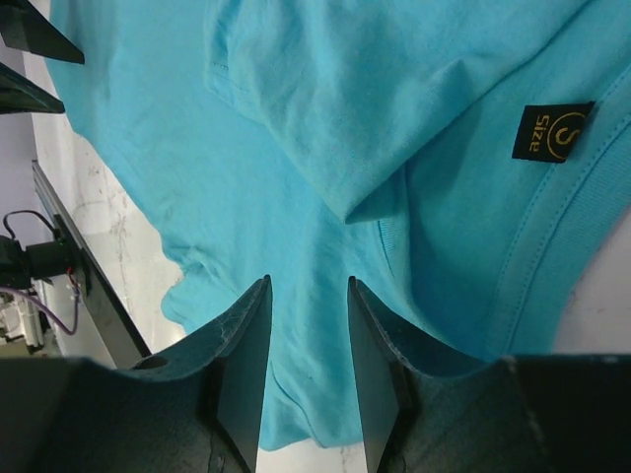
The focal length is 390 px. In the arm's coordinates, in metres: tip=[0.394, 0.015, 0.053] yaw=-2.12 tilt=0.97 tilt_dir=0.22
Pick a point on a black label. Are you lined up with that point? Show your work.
Black label: pixel (548, 132)
Where the gripper would land, going straight down: (374, 267)
Offset right in the image ≈ 0.067 m
Offset up in the image ≈ 0.059 m
Image right, in the arm's axes = (cos(yaw), sin(yaw)) = (cos(-2.12), sin(-2.12)) = (-0.522, -0.853)
Image up, in the arm's axes = (-sin(yaw), cos(yaw)) = (0.853, -0.522)
Move = offset right * image right + offset up * image up = 0.067 * (-0.522, -0.853) + 0.059 * (0.853, -0.522) = (0.015, -0.088) m
Target = tip + move = (0.394, 0.015) + (0.015, -0.088) = (0.409, -0.073) m
Distance to move = sqrt(0.015^2 + (-0.088)^2) = 0.089 m
Lined up (within 0.02 m)? 0.089 >= 0.02, so no
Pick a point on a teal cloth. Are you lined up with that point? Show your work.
Teal cloth: pixel (312, 145)
Where the gripper would land, going straight down: (374, 267)
Offset right in the image ≈ -0.009 m
Offset up in the image ≈ 0.055 m
Image right, in the arm's axes = (cos(yaw), sin(yaw)) = (cos(-2.12), sin(-2.12)) = (-0.522, -0.853)
Image up, in the arm's axes = (-sin(yaw), cos(yaw)) = (0.853, -0.522)
Move = offset right * image right + offset up * image up = -0.009 * (-0.522, -0.853) + 0.055 * (0.853, -0.522) = (0.052, -0.021) m
Target = tip + move = (0.394, 0.015) + (0.052, -0.021) = (0.446, -0.006) m
Distance to move = sqrt(0.052^2 + (-0.021)^2) = 0.056 m
Lined up (within 0.02 m)? 0.056 >= 0.02, so no
